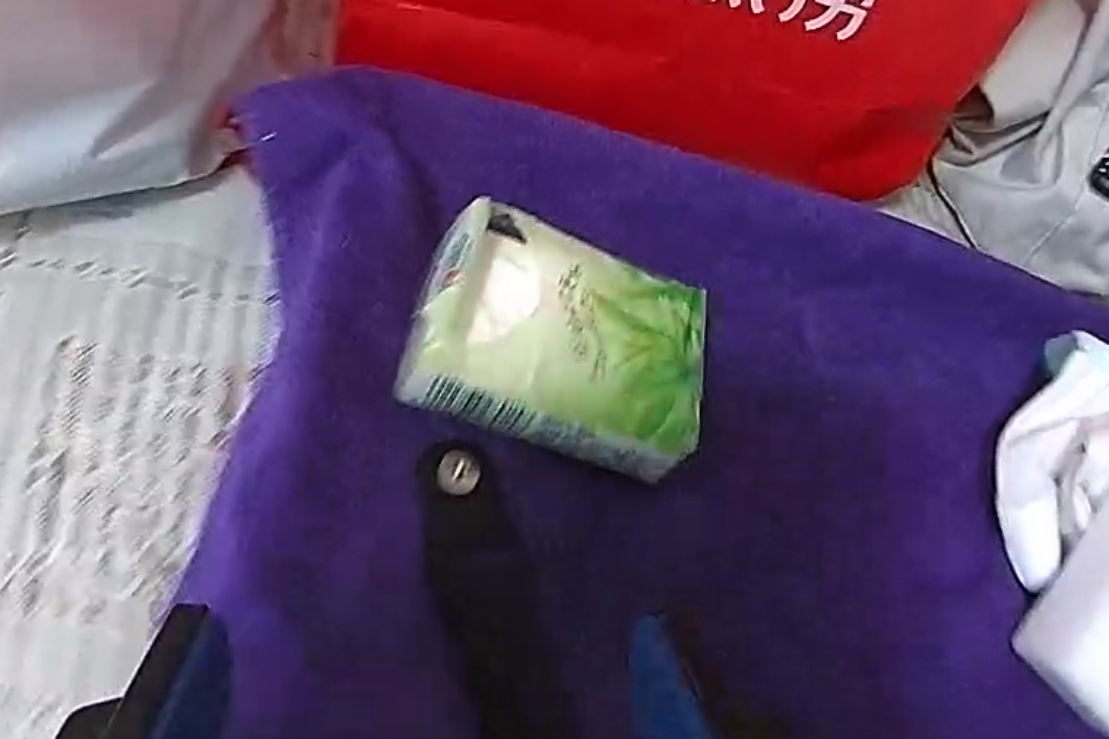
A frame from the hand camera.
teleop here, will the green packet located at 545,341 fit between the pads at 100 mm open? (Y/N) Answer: Y
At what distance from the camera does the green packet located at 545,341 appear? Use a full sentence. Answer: The estimated depth of the green packet located at 545,341 from the camera is 217 mm.
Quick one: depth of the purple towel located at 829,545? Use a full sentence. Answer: From the viewpoint of this photo, the purple towel located at 829,545 is 236 mm away.
